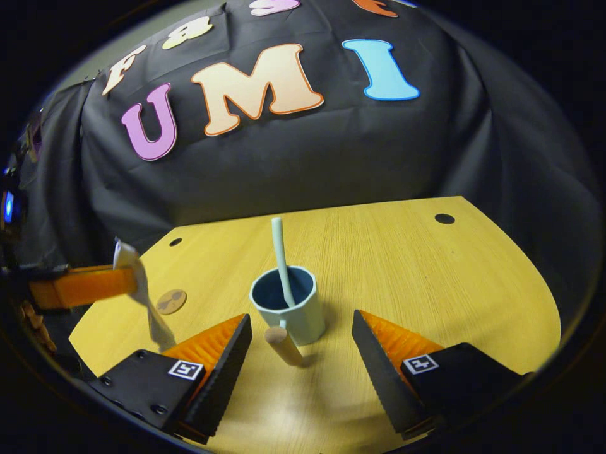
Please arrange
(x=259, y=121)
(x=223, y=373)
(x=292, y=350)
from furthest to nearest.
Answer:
(x=259, y=121) → (x=292, y=350) → (x=223, y=373)

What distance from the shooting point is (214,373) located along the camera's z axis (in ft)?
0.21

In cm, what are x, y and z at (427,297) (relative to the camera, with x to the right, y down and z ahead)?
(18.2, 11.6, 23.7)

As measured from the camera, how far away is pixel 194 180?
60.6 cm

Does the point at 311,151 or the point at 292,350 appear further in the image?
the point at 311,151

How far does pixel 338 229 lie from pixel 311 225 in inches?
3.11

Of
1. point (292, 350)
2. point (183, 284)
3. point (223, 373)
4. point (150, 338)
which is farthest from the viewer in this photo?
point (183, 284)

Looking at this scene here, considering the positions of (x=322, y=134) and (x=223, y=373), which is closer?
(x=223, y=373)

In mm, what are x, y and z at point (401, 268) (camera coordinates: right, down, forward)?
(170, 80, 311)

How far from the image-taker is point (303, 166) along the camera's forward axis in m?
0.56

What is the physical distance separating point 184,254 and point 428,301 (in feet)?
1.99

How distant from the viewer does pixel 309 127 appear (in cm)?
49.4

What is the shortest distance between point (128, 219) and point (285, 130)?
0.74m

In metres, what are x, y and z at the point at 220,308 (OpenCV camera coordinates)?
(-0.143, 0.158, 0.302)

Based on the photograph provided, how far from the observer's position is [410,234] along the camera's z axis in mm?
399

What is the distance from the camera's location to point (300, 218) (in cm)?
59.2

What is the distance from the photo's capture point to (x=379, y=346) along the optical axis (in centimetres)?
9.2

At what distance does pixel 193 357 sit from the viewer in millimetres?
76

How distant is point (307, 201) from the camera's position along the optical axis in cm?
62.0

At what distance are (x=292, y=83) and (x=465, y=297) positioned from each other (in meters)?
0.67

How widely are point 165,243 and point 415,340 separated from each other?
0.80m

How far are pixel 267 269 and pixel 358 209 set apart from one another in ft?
1.08

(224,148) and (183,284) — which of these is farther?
(224,148)
